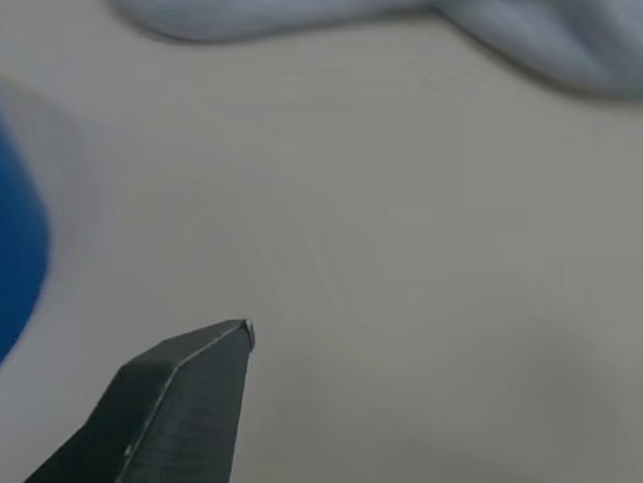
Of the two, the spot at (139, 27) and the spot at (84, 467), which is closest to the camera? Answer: The spot at (84, 467), I think.
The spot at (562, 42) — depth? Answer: 8 inches from the camera.
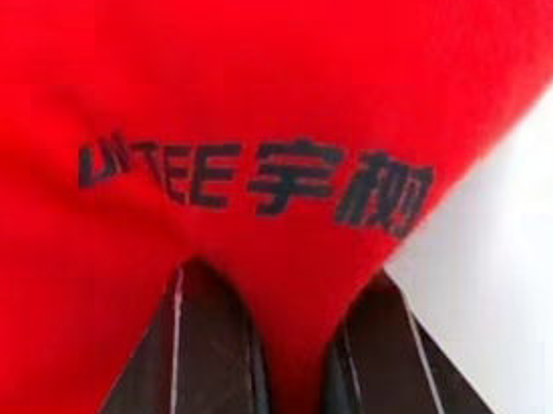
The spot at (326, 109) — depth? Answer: 3 inches from the camera.
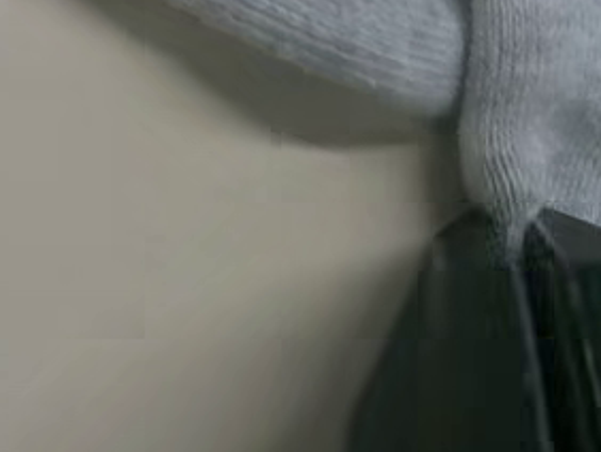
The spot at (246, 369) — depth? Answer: 3 inches from the camera.
